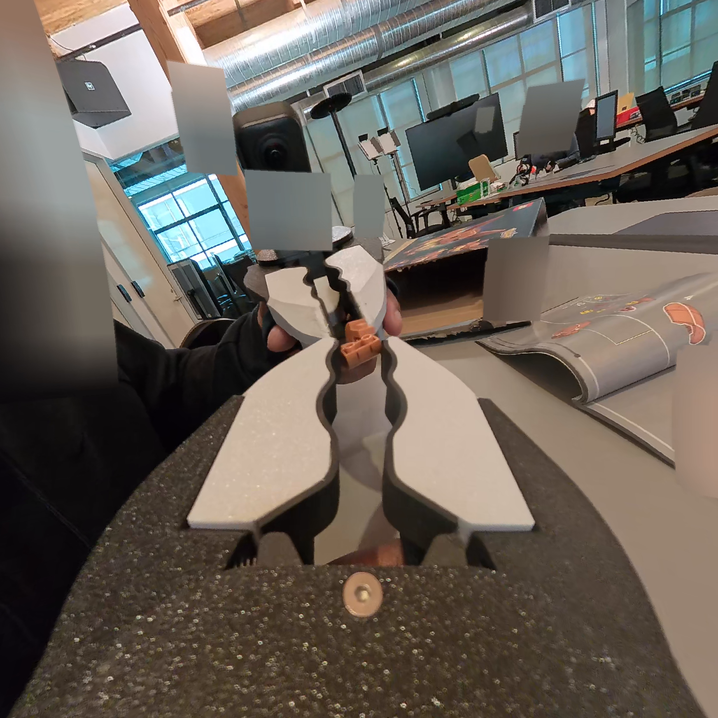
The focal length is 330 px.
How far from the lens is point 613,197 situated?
2647 mm

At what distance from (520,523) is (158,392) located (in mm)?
388

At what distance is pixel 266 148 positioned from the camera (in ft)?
0.699

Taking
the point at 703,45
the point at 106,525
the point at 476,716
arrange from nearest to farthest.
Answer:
the point at 476,716 < the point at 106,525 < the point at 703,45

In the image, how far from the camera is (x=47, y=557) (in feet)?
0.618

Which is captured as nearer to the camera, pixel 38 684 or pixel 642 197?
pixel 38 684

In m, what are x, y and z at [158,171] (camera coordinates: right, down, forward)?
(-2.569, -2.399, 4.337)

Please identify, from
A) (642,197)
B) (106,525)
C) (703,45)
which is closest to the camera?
(106,525)

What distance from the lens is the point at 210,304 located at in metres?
1.713

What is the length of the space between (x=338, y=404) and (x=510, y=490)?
29.6 centimetres

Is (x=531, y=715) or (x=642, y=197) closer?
(x=531, y=715)

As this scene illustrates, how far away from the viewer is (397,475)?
0.072 m

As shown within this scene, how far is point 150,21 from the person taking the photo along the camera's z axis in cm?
225.5

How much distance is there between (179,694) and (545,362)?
30.8 cm

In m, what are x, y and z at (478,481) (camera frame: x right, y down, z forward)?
(0.026, 0.027, 0.071)

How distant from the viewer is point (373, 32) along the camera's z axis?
4.192 metres

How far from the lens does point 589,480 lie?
0.177m

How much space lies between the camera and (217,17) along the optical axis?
3810 mm

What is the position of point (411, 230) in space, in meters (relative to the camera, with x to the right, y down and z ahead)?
(0.674, -1.624, 4.239)

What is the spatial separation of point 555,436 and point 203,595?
22.2 cm

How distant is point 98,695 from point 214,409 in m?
0.348

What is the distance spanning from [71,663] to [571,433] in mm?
239

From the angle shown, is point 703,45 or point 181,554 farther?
point 703,45
